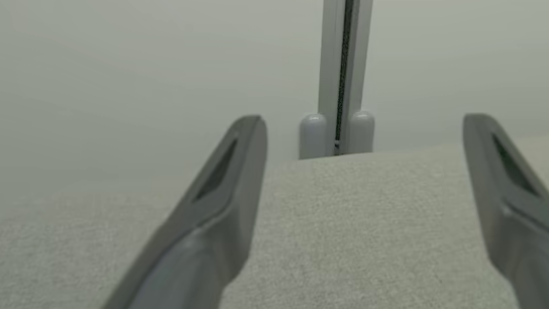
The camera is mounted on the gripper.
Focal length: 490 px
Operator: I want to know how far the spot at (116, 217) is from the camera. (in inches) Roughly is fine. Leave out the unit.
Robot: 14
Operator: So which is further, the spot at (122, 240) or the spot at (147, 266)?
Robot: spot at (122, 240)
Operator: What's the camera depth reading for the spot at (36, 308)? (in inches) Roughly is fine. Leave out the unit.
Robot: 11
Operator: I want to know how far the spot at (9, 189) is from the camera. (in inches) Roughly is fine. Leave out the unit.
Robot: 28
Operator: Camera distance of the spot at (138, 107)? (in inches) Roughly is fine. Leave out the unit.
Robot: 26
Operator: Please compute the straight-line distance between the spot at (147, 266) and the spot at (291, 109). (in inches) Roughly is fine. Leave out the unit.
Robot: 25
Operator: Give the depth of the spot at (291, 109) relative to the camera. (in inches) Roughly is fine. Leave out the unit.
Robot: 28
